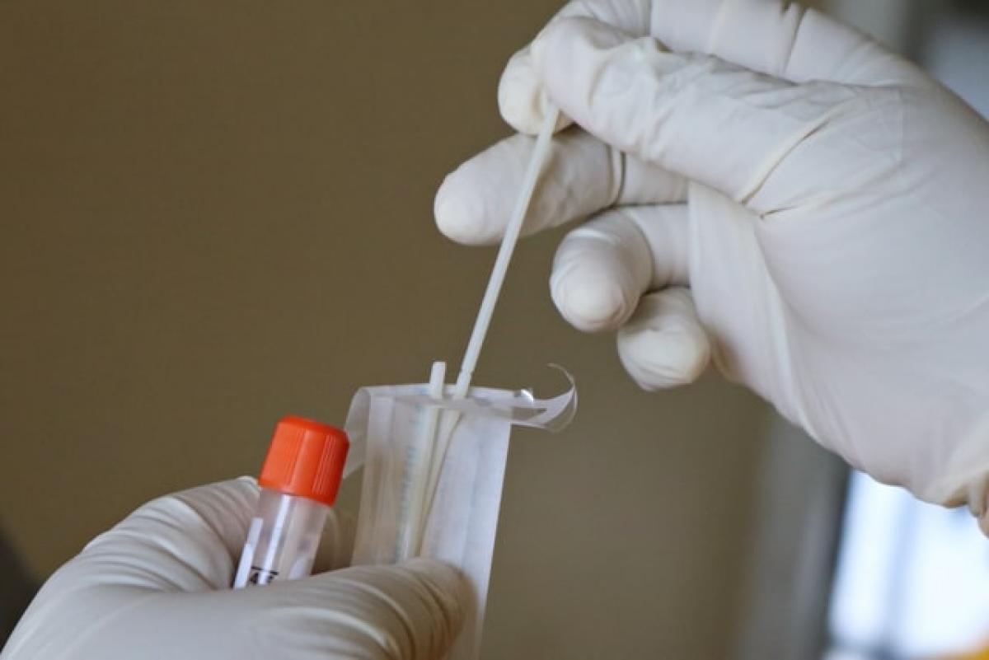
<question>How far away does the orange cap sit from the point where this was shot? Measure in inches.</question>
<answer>12.5 inches.</answer>
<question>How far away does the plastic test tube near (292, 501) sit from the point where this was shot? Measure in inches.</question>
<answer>12.9 inches.</answer>
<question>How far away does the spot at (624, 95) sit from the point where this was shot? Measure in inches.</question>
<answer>13.7 inches.</answer>
